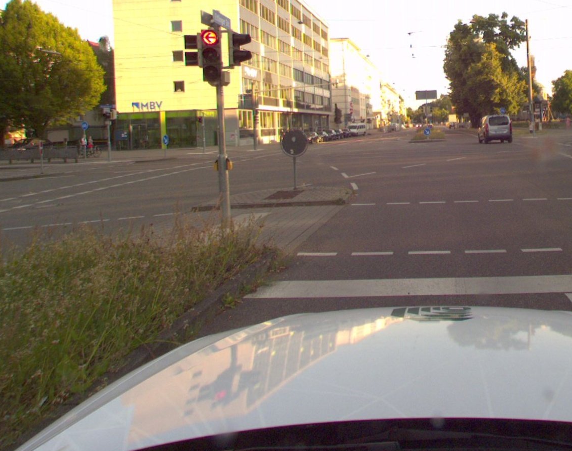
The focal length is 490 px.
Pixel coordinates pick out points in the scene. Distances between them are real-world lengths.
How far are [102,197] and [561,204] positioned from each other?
12.3 meters

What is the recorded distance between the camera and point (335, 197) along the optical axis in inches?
402

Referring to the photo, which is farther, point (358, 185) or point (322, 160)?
point (322, 160)

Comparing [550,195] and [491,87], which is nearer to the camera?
[550,195]

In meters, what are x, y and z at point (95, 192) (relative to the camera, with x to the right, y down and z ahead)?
(-5.44, -1.12, 17.13)

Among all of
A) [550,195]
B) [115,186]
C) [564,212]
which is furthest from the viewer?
[115,186]

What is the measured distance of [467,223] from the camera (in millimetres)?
7269

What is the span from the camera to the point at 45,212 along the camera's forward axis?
44.6 ft

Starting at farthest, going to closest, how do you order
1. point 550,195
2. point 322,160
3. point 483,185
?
point 322,160
point 483,185
point 550,195

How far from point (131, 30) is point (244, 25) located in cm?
1177

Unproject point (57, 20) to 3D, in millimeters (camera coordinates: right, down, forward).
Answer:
(-24070, -22293, 58983)

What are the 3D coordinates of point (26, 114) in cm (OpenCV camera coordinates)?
(-2278, -1052, 5209)

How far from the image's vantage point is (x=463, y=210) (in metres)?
8.42

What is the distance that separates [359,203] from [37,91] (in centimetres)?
5694

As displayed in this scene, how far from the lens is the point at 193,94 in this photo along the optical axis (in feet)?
186

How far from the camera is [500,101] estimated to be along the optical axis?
53.0 metres

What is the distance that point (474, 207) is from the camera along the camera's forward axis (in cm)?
864

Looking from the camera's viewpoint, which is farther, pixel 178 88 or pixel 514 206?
pixel 178 88

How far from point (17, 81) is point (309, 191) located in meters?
47.5

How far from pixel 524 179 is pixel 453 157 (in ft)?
24.5

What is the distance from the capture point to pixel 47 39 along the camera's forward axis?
53398 mm

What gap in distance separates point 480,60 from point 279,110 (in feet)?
93.5

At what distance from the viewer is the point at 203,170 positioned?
21.9 metres
